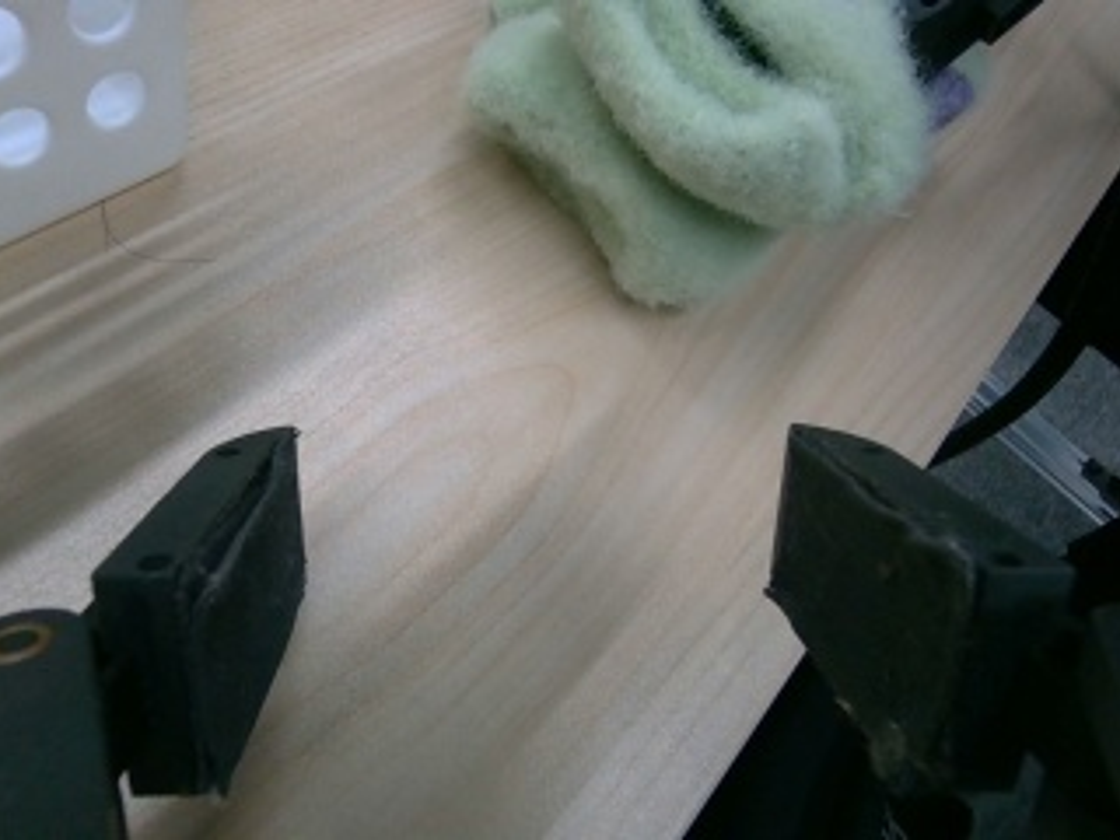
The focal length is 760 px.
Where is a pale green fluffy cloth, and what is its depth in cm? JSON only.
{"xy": [701, 148], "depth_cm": 11.7}
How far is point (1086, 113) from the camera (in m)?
0.24
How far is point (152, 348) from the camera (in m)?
0.12
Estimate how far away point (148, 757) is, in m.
0.07
